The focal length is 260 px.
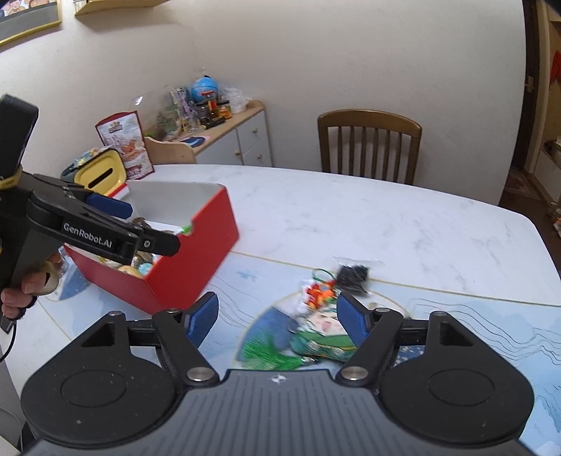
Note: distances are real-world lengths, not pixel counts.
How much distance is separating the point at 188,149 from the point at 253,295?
589 millimetres

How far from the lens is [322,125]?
1036 millimetres

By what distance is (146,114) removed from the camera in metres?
0.84

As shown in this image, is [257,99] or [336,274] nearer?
[336,274]

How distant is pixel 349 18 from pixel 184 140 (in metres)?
0.86

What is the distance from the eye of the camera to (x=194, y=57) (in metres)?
1.09

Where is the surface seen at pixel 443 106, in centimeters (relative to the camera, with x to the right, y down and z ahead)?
(72.1, -55.9, 87.9)

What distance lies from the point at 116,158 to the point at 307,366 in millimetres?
760

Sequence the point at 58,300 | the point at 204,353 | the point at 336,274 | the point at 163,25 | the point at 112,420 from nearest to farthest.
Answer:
the point at 112,420 < the point at 204,353 < the point at 336,274 < the point at 58,300 < the point at 163,25

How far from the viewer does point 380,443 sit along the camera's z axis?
3.4 centimetres

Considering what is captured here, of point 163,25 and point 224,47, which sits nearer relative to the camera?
point 163,25

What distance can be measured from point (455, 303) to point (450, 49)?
1.05m

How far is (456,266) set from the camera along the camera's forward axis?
0.36 metres

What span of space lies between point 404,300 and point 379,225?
0.17 meters

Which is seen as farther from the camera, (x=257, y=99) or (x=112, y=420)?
(x=257, y=99)

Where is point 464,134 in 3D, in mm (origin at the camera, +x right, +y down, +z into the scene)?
(848, -454, 907)

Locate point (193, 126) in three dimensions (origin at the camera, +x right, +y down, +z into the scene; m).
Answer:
(-0.367, -0.465, 1.031)

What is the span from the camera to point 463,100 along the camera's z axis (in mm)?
815

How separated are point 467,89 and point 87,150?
5.001 ft

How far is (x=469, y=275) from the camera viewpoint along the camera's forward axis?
1.107 feet

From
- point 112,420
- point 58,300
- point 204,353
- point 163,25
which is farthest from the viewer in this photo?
point 163,25

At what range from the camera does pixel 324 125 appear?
103.5 centimetres

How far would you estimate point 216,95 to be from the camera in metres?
1.10
